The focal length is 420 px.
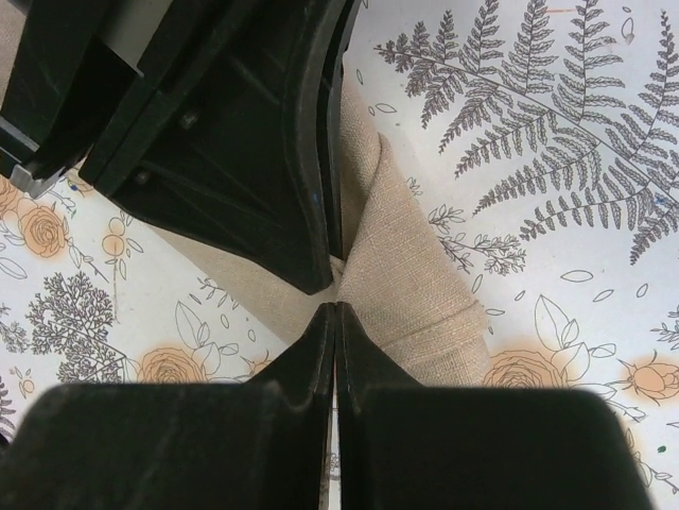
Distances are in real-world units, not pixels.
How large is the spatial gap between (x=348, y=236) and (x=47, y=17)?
0.117 meters

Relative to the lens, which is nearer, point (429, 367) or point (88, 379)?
point (429, 367)

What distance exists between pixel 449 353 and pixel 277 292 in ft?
0.271

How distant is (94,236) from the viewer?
0.706 ft

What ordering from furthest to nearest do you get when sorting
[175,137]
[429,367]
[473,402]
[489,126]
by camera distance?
[489,126]
[429,367]
[175,137]
[473,402]

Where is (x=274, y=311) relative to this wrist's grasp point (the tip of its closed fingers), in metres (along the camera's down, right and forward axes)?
(0.005, -0.029, 0.046)

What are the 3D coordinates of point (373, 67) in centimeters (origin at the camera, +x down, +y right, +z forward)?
(-8.3, 1.5, 18.0)

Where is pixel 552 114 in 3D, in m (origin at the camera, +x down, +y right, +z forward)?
(-0.060, 0.087, 0.170)

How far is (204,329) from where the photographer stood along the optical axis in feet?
0.691

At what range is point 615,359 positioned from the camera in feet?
0.582

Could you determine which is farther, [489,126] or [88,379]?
[88,379]

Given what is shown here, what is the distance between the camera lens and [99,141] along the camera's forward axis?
10.2 centimetres

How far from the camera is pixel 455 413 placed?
1.28 inches

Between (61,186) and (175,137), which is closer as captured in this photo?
(175,137)

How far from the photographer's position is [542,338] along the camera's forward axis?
0.182 metres

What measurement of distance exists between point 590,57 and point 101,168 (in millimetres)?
182

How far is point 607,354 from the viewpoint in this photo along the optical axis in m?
0.178

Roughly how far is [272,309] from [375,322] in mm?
66

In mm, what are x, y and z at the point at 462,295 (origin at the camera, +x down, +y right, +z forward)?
(12, 42, 143)

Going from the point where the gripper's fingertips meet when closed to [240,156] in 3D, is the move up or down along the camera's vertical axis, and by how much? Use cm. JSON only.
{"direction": "up", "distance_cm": 4.7}

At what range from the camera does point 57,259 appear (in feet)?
0.726

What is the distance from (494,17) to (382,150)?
75 mm

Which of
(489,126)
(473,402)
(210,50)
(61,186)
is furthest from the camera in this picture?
(61,186)

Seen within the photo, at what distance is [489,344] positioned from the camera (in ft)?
0.611

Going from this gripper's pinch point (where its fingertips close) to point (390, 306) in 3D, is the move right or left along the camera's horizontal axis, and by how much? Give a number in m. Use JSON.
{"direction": "right", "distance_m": 0.019}

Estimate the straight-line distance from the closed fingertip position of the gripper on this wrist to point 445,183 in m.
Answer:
0.077
